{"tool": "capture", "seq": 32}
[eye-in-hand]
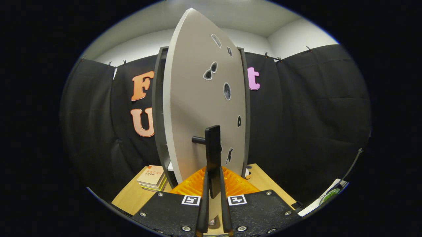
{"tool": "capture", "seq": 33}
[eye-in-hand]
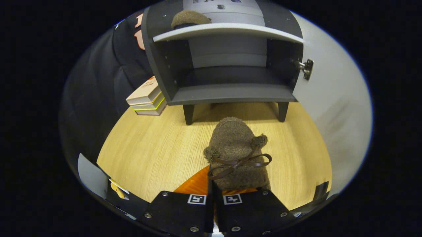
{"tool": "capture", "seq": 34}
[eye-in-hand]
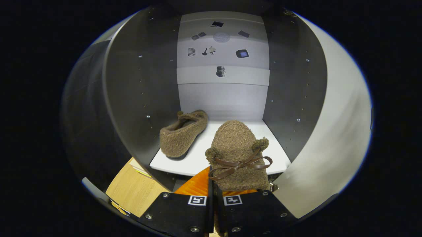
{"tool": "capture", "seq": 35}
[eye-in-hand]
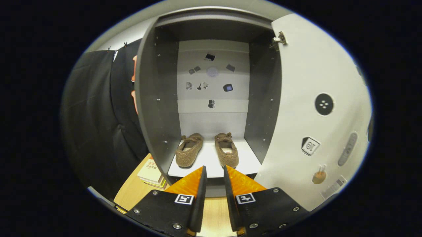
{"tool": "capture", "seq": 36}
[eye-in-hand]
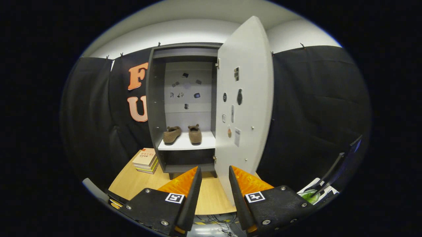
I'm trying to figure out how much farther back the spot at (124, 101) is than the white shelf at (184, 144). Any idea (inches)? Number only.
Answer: 7.2
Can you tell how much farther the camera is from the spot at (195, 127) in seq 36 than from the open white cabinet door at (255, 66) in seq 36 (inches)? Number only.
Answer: 18.7
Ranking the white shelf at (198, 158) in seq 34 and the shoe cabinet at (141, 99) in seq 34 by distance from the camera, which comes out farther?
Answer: white shelf
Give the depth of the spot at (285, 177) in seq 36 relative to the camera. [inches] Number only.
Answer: 33.2
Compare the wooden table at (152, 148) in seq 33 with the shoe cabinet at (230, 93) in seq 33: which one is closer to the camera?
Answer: shoe cabinet
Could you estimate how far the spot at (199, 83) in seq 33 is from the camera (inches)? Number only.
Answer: 11.9
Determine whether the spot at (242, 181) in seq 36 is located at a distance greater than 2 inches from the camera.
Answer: yes
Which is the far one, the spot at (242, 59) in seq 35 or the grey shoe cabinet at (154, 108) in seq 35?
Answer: spot at (242, 59) in seq 35
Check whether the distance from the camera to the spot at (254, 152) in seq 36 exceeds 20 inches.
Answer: no
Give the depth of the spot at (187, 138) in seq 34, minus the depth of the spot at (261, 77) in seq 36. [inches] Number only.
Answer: 1.9
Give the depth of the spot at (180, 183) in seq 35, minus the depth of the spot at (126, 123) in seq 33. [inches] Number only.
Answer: -11.6
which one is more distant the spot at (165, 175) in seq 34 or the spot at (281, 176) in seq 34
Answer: spot at (165, 175) in seq 34
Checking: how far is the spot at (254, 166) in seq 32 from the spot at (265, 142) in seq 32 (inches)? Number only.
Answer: 11.2
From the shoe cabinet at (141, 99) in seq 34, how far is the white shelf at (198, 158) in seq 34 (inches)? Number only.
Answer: 7.9
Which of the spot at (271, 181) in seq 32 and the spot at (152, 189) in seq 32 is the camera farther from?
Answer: spot at (271, 181) in seq 32
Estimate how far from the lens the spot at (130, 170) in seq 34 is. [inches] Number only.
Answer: 17.5
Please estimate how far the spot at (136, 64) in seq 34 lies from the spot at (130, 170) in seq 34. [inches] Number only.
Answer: 26.1
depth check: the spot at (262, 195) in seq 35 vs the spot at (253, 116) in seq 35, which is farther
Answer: spot at (253, 116) in seq 35
